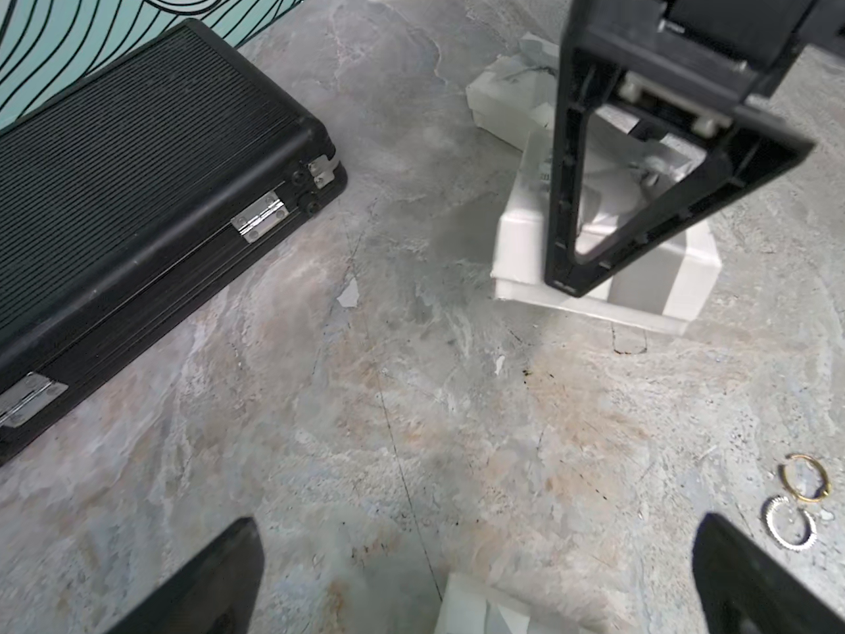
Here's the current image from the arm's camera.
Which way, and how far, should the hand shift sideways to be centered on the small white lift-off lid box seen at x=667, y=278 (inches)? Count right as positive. 2.5
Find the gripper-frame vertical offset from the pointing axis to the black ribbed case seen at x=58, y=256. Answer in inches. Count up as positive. -0.9
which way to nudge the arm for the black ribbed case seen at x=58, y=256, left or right left
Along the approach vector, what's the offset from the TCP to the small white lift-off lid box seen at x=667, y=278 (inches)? 2.7
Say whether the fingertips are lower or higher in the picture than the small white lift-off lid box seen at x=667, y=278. lower
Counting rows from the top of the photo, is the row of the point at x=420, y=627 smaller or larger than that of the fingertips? larger
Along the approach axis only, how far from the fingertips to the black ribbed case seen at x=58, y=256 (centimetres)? 18.1
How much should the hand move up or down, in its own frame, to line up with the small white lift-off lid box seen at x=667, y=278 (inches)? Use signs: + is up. 0.8
